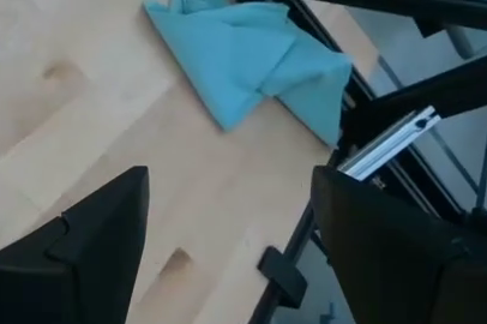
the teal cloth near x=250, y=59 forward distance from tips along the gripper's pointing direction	26 centimetres
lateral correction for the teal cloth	right
